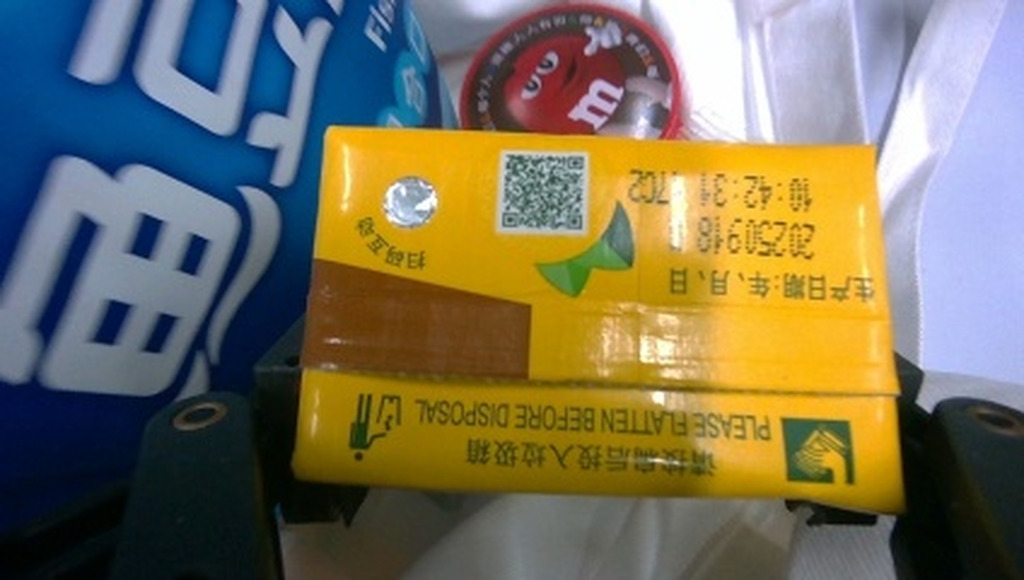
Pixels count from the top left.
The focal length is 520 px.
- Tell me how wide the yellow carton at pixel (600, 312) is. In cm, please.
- 4.7 cm, roughly.
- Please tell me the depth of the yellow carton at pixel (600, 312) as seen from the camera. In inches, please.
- 2.7 in, roughly.
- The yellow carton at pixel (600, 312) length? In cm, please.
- I'd put the yellow carton at pixel (600, 312) at 7.7 cm.
